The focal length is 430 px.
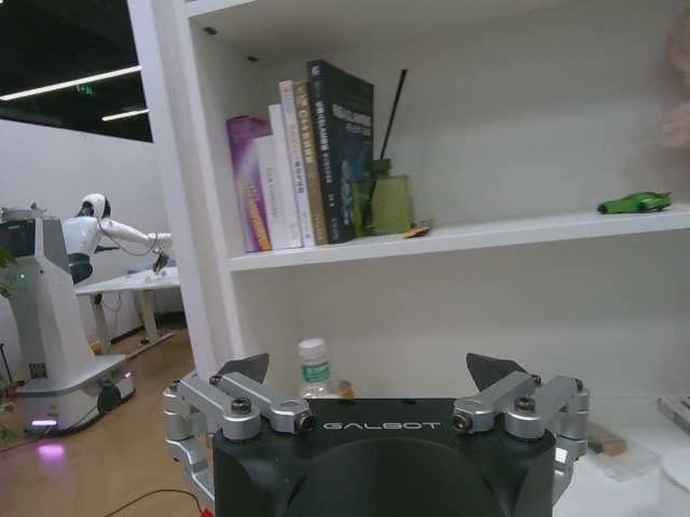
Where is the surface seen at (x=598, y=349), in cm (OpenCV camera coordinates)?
(44.9, 15.3, 74.7)

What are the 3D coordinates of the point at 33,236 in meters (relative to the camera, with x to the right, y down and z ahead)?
(-1.774, -0.156, 2.386)

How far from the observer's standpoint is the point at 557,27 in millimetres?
674

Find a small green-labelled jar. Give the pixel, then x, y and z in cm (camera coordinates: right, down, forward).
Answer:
[315, 372], at (-4.6, 16.2, 63.2)

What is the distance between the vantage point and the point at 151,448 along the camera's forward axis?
7.380 ft

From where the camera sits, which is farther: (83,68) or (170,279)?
(83,68)

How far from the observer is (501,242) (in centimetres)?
52.4

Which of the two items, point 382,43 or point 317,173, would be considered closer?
point 317,173

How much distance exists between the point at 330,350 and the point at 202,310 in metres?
0.294

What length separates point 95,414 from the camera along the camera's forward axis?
2.616 metres

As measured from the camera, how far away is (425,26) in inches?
26.93

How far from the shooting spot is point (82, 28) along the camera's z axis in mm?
5101

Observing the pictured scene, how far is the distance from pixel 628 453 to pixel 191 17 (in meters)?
0.861

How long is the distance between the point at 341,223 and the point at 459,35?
0.391 m

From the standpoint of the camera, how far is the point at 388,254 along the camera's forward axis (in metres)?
0.556

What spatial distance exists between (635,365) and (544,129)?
17.42 inches

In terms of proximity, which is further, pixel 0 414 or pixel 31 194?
pixel 31 194

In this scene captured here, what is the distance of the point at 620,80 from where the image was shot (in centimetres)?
66.8
